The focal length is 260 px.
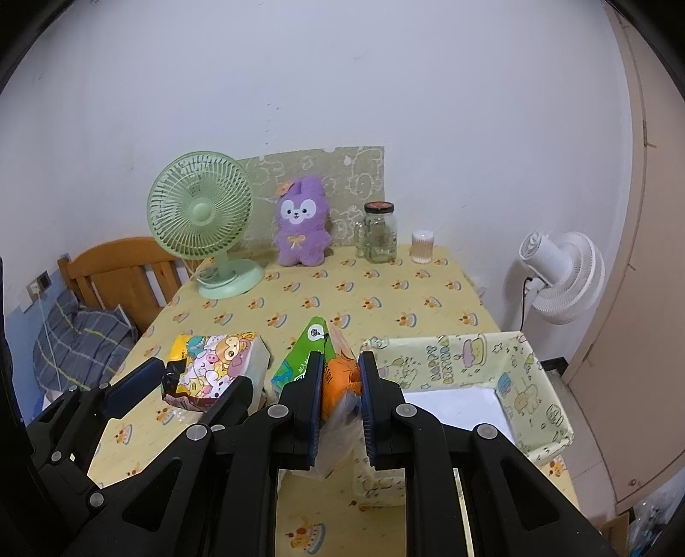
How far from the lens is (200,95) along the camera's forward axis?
49.5 cm

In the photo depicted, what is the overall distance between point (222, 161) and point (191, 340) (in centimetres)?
38.1

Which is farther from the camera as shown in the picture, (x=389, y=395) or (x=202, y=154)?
(x=202, y=154)

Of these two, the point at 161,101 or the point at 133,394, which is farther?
the point at 161,101

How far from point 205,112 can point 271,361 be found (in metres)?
0.670

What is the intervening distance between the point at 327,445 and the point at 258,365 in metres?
0.072

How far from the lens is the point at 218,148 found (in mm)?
591

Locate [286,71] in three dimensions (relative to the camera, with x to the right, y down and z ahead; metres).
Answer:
(-0.137, -0.560, 0.480)

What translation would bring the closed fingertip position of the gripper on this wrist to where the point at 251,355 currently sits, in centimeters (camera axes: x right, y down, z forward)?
(-5.4, 0.0, 1.8)

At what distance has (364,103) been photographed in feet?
1.748

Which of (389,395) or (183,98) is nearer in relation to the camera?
(389,395)

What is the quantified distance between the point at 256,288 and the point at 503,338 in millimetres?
499

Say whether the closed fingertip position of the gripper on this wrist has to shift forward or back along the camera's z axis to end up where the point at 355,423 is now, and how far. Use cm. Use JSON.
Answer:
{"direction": "back", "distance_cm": 2.6}

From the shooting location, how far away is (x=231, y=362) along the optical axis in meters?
0.143

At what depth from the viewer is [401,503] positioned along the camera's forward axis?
0.176 metres

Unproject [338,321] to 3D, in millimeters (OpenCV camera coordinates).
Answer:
(-3, 48, 464)

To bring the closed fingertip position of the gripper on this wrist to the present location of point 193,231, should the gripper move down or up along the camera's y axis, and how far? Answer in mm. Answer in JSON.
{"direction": "up", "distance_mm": 151}

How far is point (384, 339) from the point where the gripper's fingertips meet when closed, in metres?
0.146

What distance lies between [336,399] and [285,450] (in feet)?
0.114

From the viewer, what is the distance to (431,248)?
61.3cm

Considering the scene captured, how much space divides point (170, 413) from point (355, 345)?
0.308 meters

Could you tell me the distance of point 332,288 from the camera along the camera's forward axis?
21.92 inches

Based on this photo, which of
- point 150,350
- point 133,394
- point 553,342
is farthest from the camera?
point 553,342

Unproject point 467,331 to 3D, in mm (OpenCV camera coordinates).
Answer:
(216, 65, 412)

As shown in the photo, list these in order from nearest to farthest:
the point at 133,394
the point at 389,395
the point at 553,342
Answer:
the point at 389,395, the point at 133,394, the point at 553,342

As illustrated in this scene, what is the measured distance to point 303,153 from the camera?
23.94 inches

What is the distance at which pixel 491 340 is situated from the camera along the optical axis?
261mm
